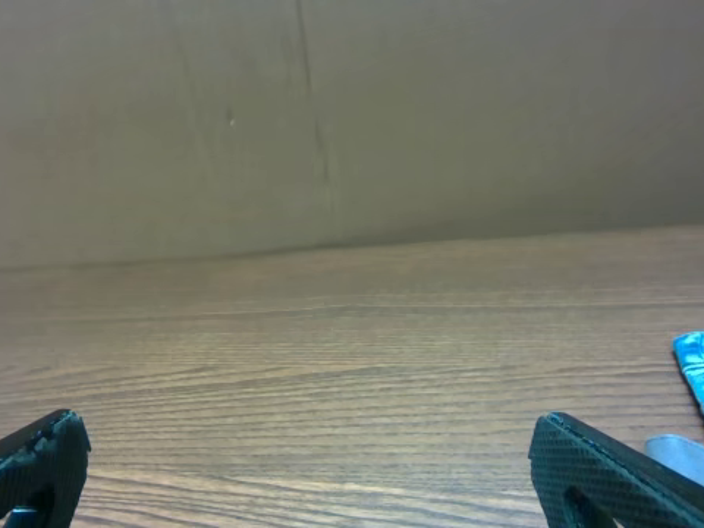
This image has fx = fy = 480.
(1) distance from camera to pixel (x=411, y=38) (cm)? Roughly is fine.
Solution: Close to 50 centimeters.
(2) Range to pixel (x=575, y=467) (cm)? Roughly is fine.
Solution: Around 8 centimeters.
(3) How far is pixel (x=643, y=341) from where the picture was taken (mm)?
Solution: The camera is 402 millimeters from pixel (x=643, y=341).
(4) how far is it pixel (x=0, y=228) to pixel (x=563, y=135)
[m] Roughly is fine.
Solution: Around 0.79 meters.
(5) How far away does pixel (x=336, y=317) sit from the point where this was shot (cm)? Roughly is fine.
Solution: Approximately 49 centimeters.
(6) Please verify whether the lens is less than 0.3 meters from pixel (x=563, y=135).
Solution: no
